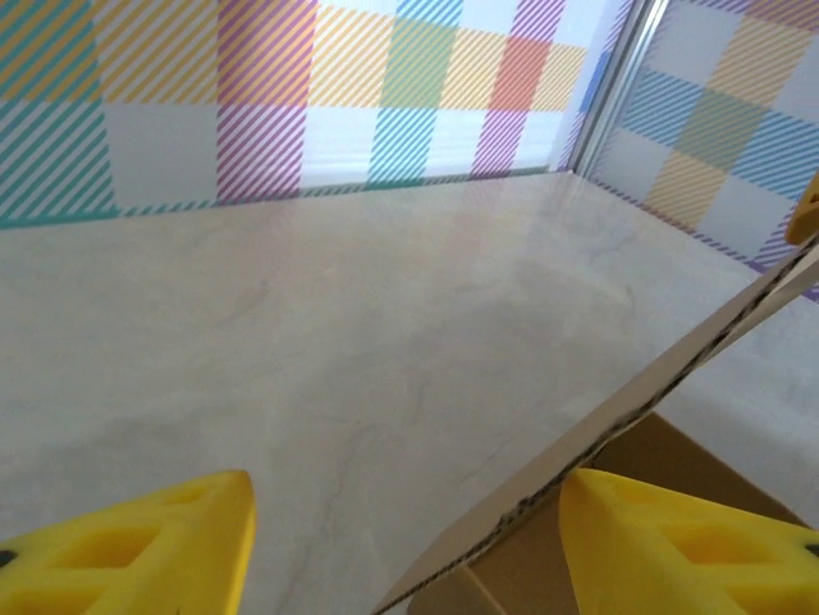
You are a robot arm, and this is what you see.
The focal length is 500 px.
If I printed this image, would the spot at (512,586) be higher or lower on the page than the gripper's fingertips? The spot at (512,586) is lower in the image.
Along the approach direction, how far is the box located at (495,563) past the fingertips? Estimated 9 cm.
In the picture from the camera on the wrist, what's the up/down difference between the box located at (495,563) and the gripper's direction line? Should be 14 cm down.
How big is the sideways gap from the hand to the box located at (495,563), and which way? About 4 cm to the right, I think.
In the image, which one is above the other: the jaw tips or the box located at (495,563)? In the image, the jaw tips are above the box located at (495,563).
